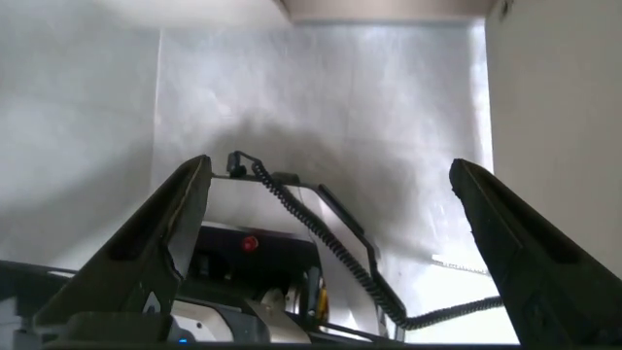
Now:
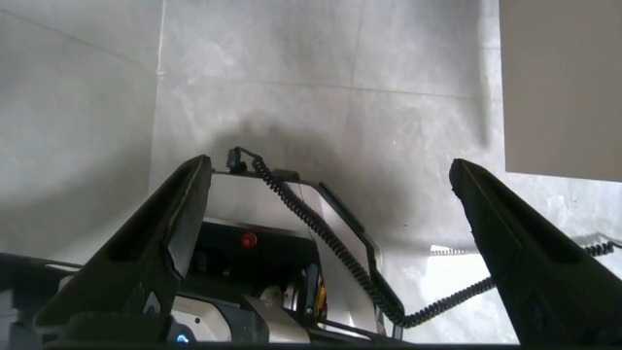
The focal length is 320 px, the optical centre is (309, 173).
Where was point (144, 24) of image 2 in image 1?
[135, 74]
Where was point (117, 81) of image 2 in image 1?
[109, 134]
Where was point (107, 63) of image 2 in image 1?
[99, 119]
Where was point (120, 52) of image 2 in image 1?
[112, 106]
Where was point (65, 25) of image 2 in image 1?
[55, 89]
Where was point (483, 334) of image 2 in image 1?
out of view
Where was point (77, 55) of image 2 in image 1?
[68, 116]
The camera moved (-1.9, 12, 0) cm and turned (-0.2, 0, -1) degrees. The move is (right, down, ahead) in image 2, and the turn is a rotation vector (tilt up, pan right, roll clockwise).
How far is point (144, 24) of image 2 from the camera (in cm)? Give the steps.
Match in image 1: (135, 74)
Lens distortion: small
Corrected for the turn = (135, 74) rotated by (0.2, 0, 1) degrees = (137, 70)
Shift in y = 70 - 24 = 46 px
Pixels from centre = 70 - 173 = -103 px
Depth = (focal length * move down - pixels from centre * move ahead) / shift = (320 * 12 - (-103) * 0) / 46 = (3840 - 0) / 46 = 3840 / 46 = 83.5 cm
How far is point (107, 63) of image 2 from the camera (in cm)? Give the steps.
Match in image 1: (99, 119)
Lens distortion: small
Corrected for the turn = (99, 119) rotated by (0.2, 0, 1) degrees = (100, 114)
Shift in y = 114 - 63 = 51 px
Pixels from centre = 114 - 173 = -59 px
Depth = (focal length * move down - pixels from centre * move ahead) / shift = (320 * 12 - (-59) * 0) / 51 = (3840 - 0) / 51 = 3840 / 51 = 75.3 cm
